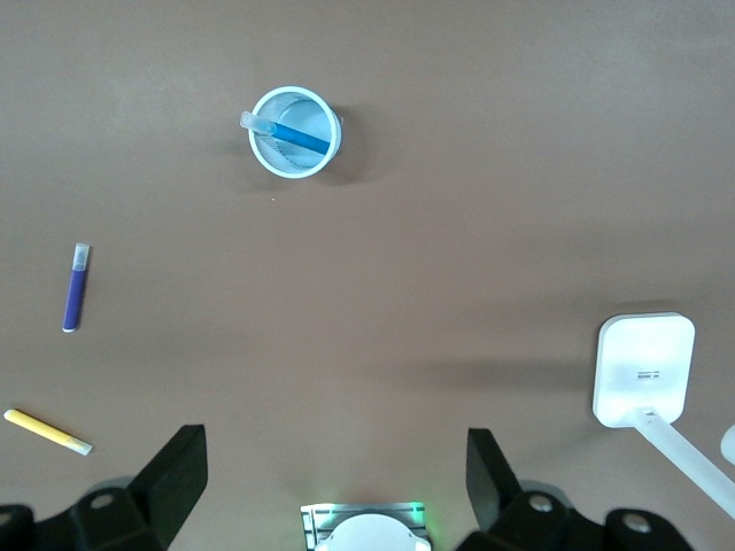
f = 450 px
Prompt: How much is the distance from point (x=394, y=68) to point (x=326, y=307) (cm)? Digits only.
Response: 31.2

Prompt: What's the z-distance of point (x=130, y=99) from the camera (cm)? Digits only.
Response: 53.9

Prompt: From the camera, how far is point (x=436, y=230) (cm)? Digits only.
Response: 57.2

Prompt: Identify the one closer to the camera: point (x=217, y=447) or point (x=394, y=68).
Response: point (x=394, y=68)

Prompt: I want to know how far point (x=40, y=396) is from the camera. Answer in cm. Digits only.
Response: 66.4

Prompt: What's the distance from my viewpoint to point (x=709, y=330) (cm)? Digits only.
Response: 59.7

